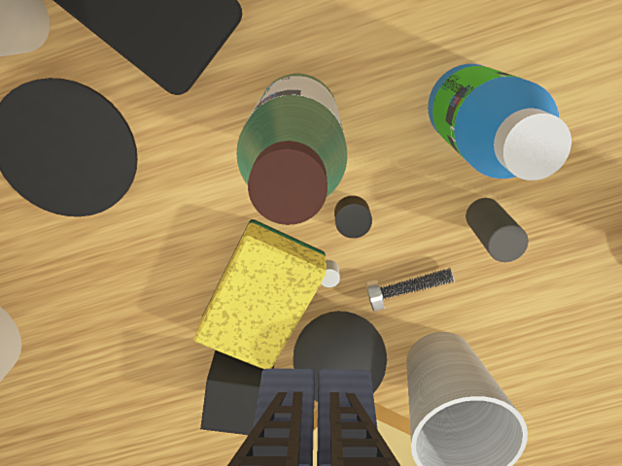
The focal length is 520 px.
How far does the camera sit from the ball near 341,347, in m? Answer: Approximately 0.34 m
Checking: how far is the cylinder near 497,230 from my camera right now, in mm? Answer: Approximately 310 mm
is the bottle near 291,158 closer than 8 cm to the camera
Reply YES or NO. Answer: NO
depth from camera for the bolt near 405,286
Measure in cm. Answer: Approximately 37 cm
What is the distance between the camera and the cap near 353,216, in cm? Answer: Approximately 34 cm
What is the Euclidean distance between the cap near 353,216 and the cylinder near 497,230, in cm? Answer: Approximately 9 cm
